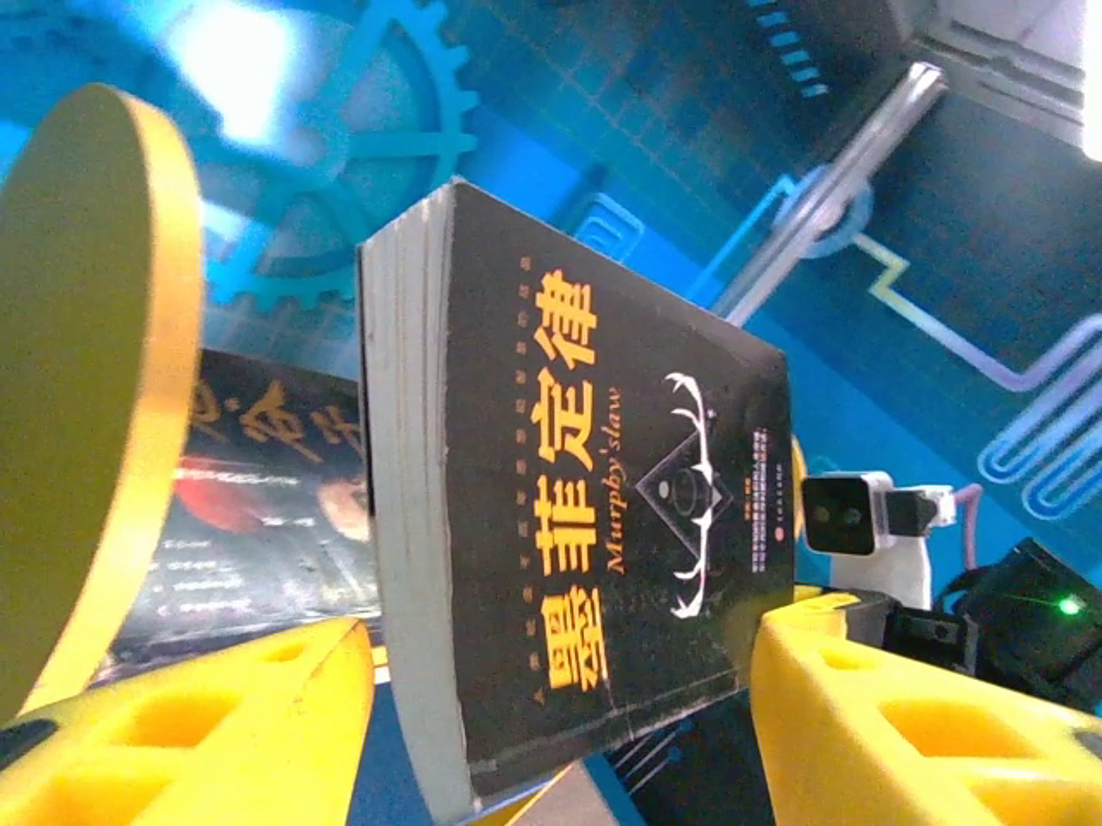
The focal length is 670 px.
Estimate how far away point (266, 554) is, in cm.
23.3
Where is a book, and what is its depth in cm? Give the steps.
Position in the image: (579, 456)
Endpoints: (563, 237), (600, 748)
Span in pixels = sqrt((600 - 563)^2 + (748 - 237)^2) = 512 px
Physical span: about 13.9 cm
Distance from the camera = focal length * physical span / span in pixels = 670 * 13.9 / 512 = 18.2 cm
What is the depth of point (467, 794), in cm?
13.8
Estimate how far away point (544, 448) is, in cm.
17.8
